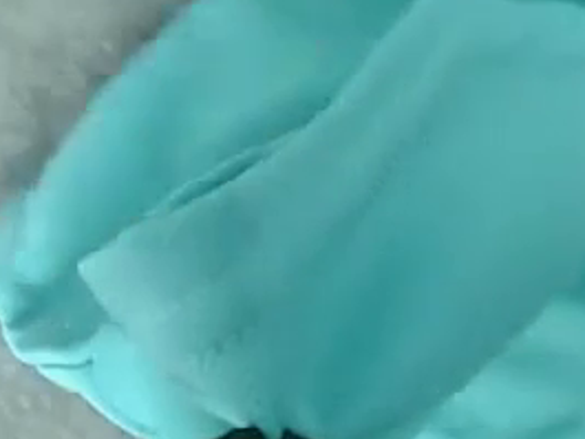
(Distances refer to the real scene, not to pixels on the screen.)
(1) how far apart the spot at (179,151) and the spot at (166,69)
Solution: 0.02 m.
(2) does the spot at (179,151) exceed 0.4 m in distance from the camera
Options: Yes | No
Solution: No
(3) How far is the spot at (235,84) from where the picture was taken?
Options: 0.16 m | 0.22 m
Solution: 0.22 m
